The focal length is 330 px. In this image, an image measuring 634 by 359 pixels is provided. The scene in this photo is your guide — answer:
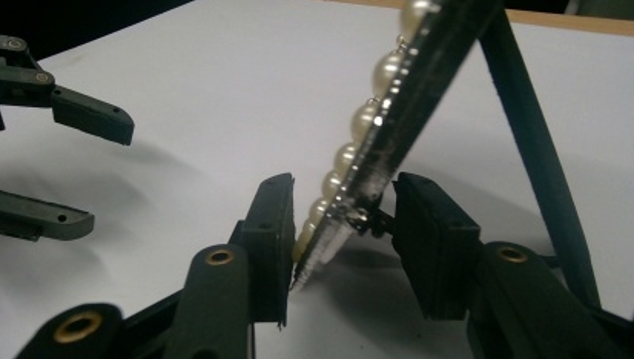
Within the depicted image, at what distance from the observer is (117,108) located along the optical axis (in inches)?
7.65

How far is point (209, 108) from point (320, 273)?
177mm

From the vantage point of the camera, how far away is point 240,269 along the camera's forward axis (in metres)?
0.065

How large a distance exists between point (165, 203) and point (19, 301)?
78 millimetres

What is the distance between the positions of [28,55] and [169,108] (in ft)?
0.328

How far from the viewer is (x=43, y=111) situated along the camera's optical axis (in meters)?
0.291

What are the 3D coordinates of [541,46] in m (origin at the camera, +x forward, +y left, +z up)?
(0.291, -0.197, 0.117)

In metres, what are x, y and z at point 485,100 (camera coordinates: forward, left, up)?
(0.239, -0.121, 0.057)

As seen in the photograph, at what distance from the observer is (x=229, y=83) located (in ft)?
0.973

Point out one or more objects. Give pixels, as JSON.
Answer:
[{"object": "pearls", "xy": [349, 157]}]

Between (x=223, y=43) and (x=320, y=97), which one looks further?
(x=223, y=43)

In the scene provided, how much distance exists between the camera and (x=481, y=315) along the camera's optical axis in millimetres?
66

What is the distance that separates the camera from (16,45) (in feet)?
0.593

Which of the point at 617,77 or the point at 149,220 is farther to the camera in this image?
the point at 617,77

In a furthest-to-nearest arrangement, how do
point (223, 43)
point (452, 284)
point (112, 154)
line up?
1. point (223, 43)
2. point (112, 154)
3. point (452, 284)

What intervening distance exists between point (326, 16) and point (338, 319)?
1.192ft

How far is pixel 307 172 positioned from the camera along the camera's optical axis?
0.202 metres

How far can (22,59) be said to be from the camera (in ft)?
0.595
